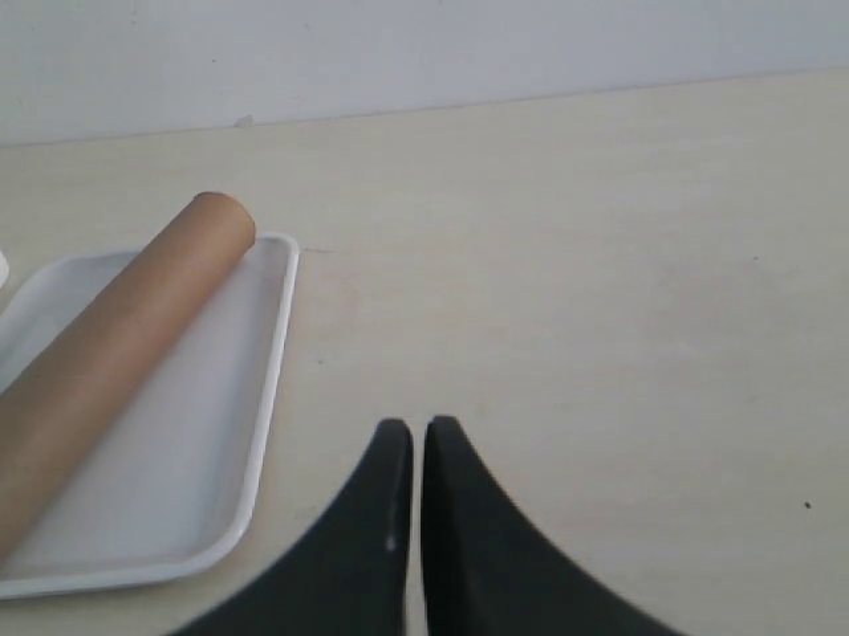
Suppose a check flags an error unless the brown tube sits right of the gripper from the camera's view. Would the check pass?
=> No
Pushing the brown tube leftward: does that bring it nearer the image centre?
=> No
